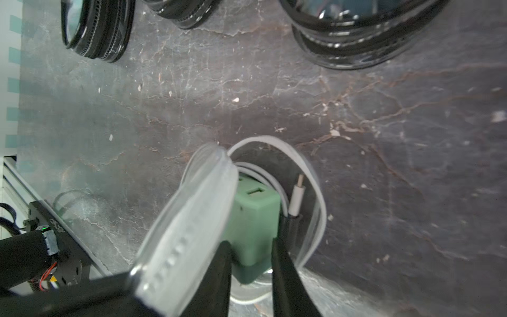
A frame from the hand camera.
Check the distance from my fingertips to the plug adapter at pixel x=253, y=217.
0.9 inches

